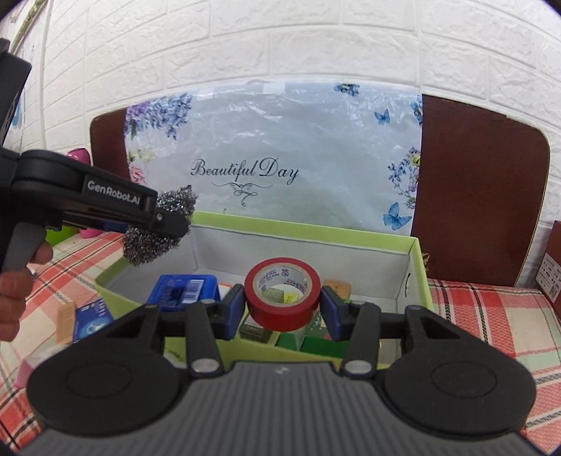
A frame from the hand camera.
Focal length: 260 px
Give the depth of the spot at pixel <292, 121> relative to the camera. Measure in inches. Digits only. 12.1
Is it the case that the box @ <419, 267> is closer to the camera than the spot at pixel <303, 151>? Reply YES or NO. YES
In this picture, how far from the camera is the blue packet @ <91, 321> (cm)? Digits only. 21.0
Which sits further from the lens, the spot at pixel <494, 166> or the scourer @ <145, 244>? spot at pixel <494, 166>
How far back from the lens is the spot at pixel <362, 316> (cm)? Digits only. 8.6
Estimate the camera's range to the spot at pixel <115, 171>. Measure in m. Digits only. 0.451
